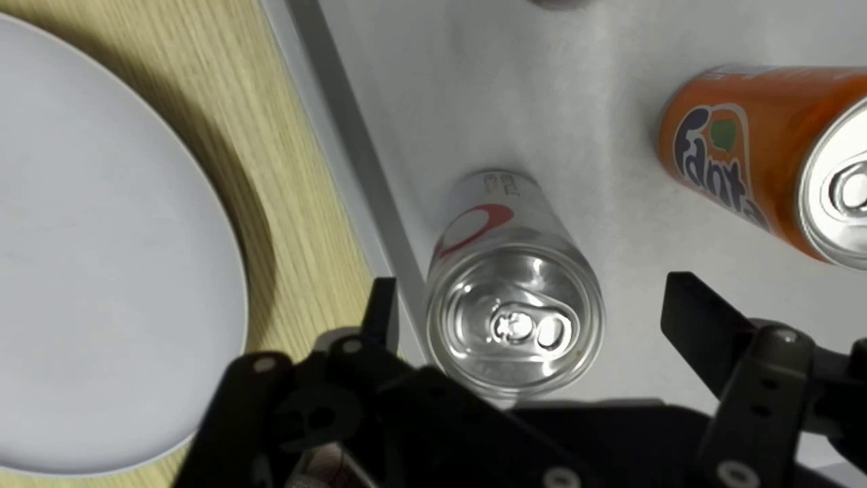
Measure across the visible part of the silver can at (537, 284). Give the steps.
Actual size ≈ 5.1 cm
Edges: (427, 284), (598, 284)
Size in pixels = 598 - 427 = 171 px
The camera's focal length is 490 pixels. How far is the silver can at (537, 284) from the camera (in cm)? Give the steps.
Depth = focal length × actual size / size in pixels = 490 × 5.1 / 171 = 14.6 cm
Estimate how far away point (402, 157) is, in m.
0.240
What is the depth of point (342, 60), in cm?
22.7
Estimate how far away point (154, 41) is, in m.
0.230
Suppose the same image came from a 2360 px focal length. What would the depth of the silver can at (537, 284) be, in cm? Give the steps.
Depth = focal length × actual size / size in pixels = 2360 × 5.1 / 171 = 70.4 cm
